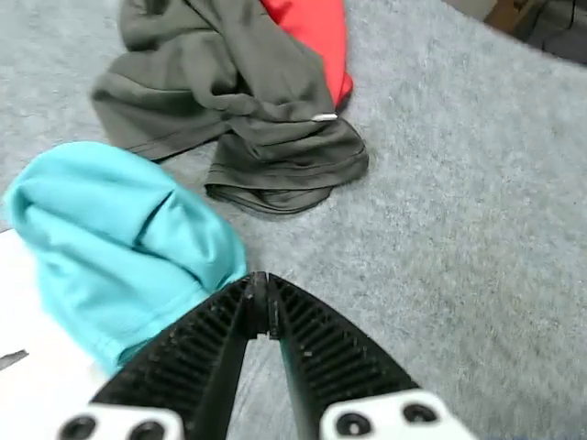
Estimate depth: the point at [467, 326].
about 33.2 cm

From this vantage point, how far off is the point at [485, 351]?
about 32.7 cm

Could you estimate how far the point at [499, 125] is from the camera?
about 38.0 cm

